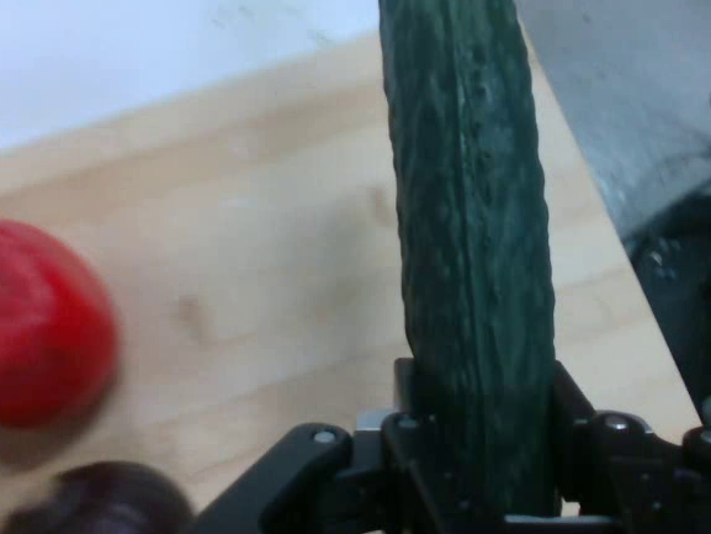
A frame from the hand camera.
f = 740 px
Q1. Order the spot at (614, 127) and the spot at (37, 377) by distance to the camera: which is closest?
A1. spot at (37, 377)

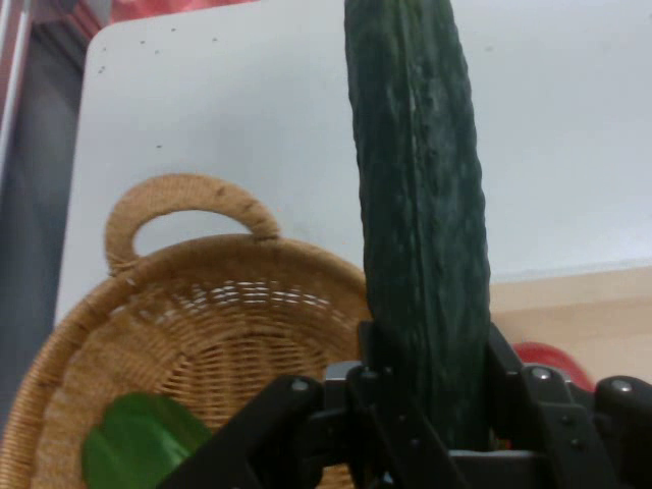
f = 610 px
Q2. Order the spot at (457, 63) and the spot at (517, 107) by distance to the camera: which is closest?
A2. spot at (457, 63)

